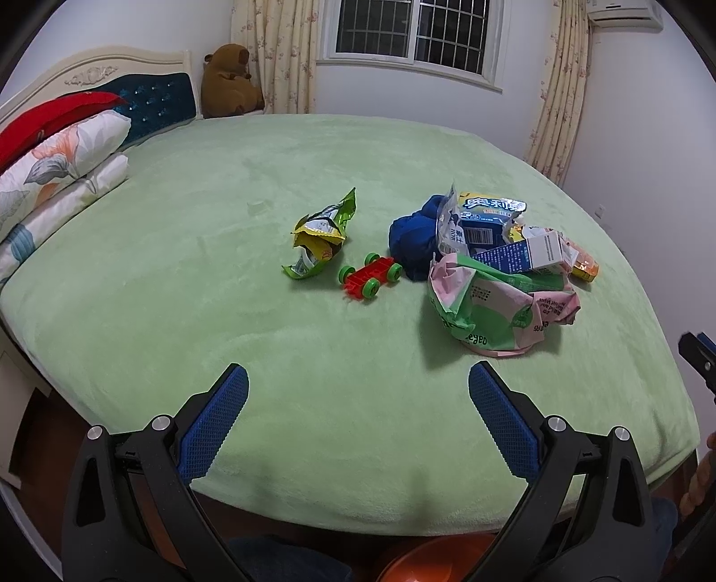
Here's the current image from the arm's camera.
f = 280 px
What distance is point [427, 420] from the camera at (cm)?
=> Approximately 18.1 centimetres.
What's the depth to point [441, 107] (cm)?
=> Roughly 182.6 centimetres.
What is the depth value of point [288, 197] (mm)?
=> Depth: 447 millimetres.
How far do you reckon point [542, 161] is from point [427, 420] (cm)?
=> About 253.1 centimetres, straight-line.
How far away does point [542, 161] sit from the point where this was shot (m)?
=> The camera is 1.803 metres from point [542, 161].
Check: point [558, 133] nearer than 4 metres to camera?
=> yes
